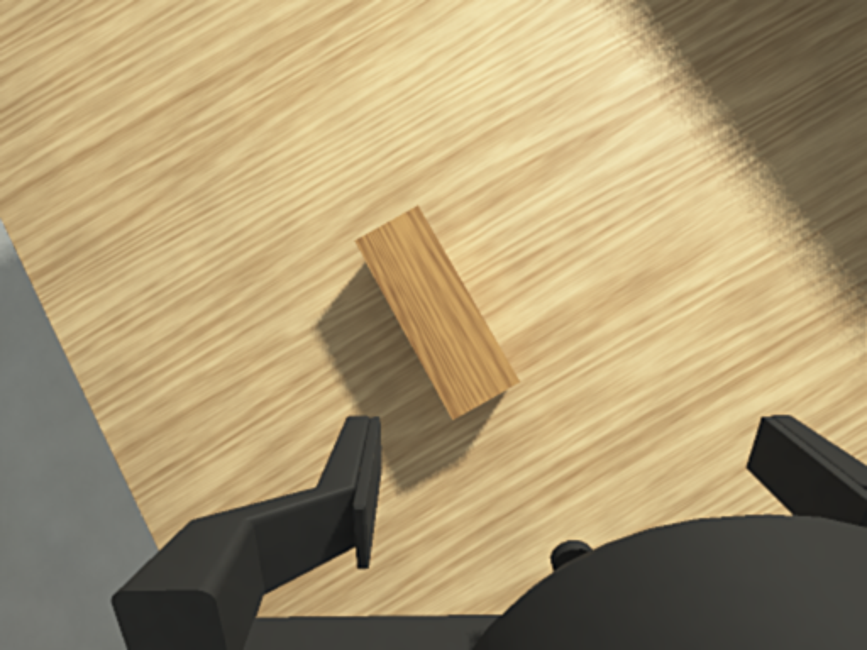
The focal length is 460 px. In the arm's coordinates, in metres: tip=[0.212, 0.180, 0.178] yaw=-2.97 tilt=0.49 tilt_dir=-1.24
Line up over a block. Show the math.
Block: at (436, 312)
Where the gripper would land: (492, 397)
Gap right in the picture ≈ -0.044 m
Gap up in the picture ≈ 0.064 m
Picture right, in the arm's axes = (cos(yaw), sin(yaw)) = (cos(-2.97), sin(-2.97)) = (-0.985, -0.171)
Picture up, in the arm's axes = (-sin(yaw), cos(yaw)) = (0.171, -0.985)
Move = gap right × picture right + gap up × picture up = -0.044 × (-0.985, -0.171) + 0.064 × (0.171, -0.985) = (0.054, -0.056) m
New position = tip + move = (0.212, 0.180) + (0.054, -0.056) = (0.266, 0.124) m
Distance to move = √(0.054² + (-0.056)²) = 0.078 m
Lined up before moving (within 0.02 m)? 0.078 ≥ 0.02, so no
